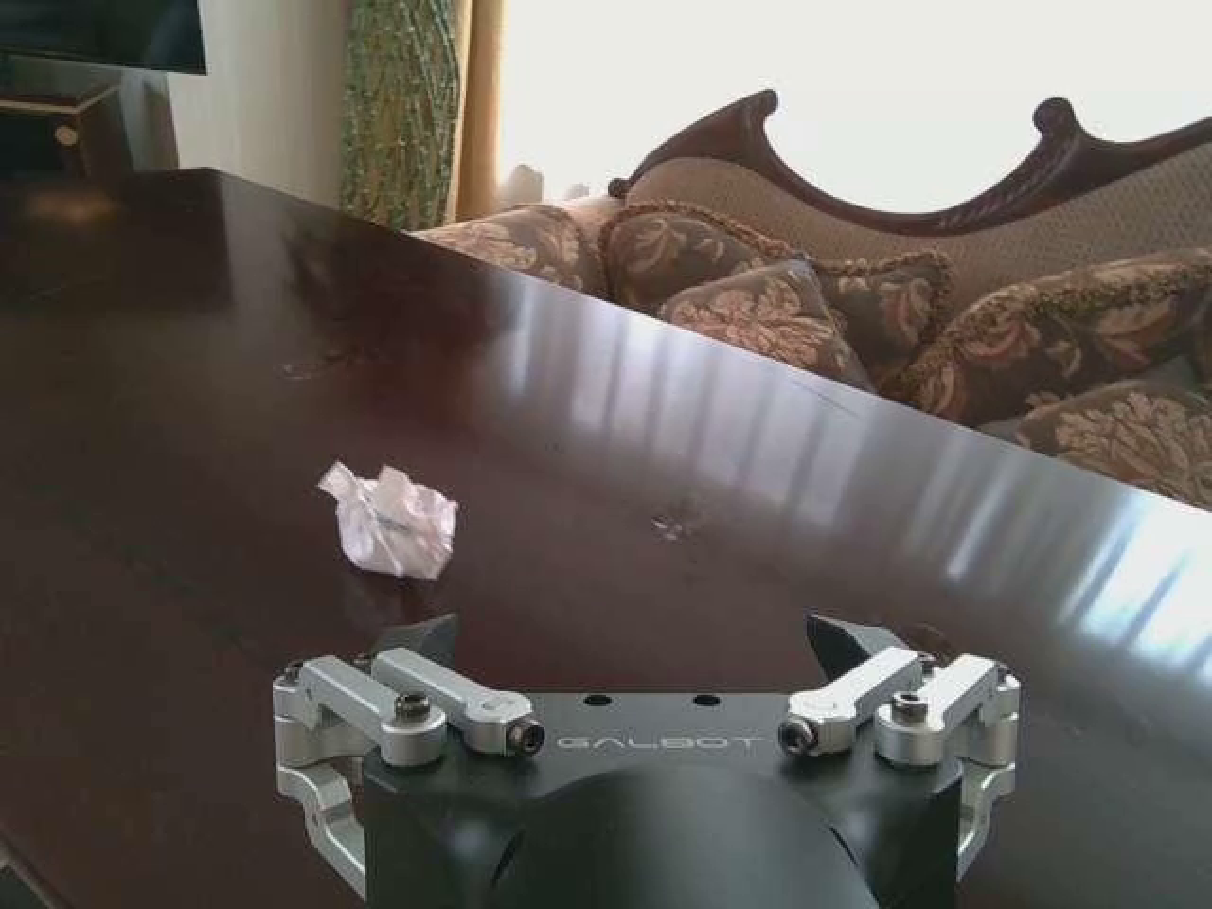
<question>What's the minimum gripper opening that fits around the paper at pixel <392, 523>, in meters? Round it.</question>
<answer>0.04 meters.</answer>
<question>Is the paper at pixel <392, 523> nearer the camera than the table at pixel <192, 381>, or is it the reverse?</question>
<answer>The paper.</answer>
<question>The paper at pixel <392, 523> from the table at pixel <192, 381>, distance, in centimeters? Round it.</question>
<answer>18 centimeters.</answer>
